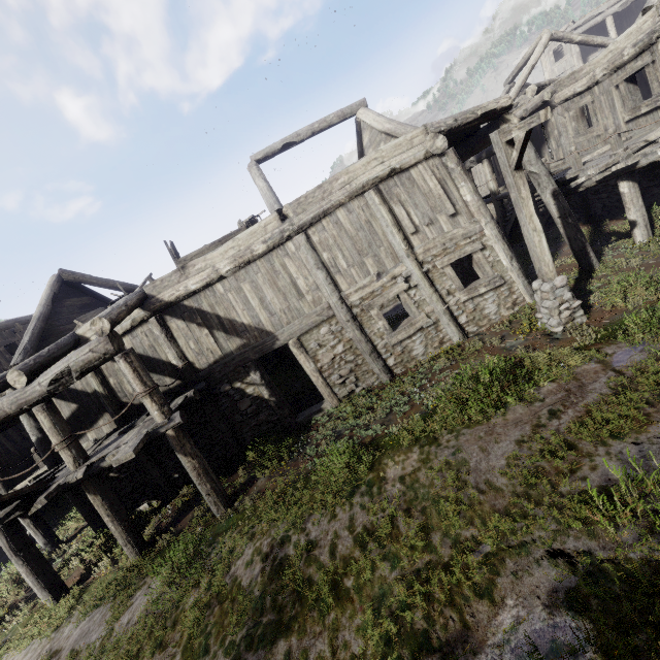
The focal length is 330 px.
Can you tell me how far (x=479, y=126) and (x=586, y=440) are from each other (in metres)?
9.91

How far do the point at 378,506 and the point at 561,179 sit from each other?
12.2 m

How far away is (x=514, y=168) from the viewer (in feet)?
23.2

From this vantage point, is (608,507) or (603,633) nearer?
(603,633)

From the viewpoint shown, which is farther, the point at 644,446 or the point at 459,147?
the point at 459,147

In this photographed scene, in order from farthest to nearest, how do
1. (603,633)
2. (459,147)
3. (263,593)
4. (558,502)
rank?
(459,147) → (263,593) → (558,502) → (603,633)

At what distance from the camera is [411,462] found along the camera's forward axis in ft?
20.3

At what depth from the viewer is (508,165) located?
7113 mm

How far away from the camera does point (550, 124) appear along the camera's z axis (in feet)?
46.9

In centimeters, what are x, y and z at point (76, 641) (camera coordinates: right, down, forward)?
(-487, 600, 634)

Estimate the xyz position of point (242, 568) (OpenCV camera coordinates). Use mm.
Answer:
(-1571, 4304, 5949)

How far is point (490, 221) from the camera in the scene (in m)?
9.41

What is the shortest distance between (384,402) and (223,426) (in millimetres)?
4865

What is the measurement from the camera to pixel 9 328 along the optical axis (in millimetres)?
15953

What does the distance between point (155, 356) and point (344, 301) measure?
18.8ft

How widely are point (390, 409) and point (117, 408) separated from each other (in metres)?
7.85

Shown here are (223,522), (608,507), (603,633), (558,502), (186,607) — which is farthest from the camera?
(223,522)

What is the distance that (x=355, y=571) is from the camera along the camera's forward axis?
483cm

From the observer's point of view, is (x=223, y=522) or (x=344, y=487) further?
(x=223, y=522)

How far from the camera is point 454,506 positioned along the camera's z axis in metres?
4.94

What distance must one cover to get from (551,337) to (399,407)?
4.00 metres

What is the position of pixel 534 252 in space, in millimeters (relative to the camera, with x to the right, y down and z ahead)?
(4776, -1817, 7699)

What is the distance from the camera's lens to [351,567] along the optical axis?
16.3ft
